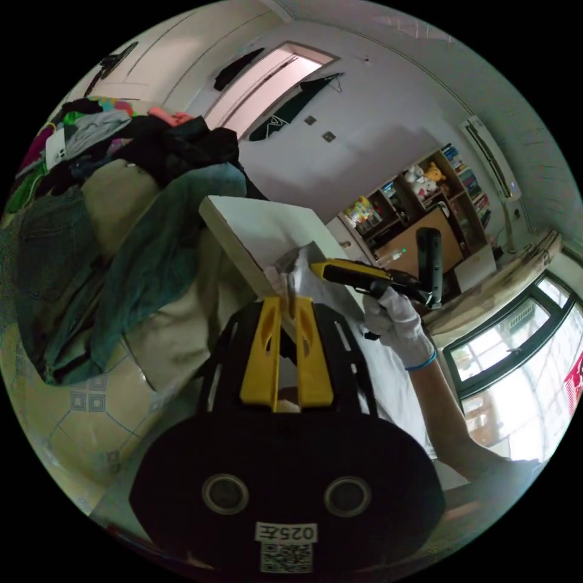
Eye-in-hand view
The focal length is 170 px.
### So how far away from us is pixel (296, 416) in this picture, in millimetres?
49 millimetres

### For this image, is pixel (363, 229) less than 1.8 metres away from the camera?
yes

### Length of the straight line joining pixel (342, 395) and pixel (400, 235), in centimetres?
149.0 centimetres

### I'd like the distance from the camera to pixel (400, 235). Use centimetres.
116.4 centimetres

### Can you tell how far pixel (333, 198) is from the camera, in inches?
56.0 inches

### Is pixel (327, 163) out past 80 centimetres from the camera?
yes

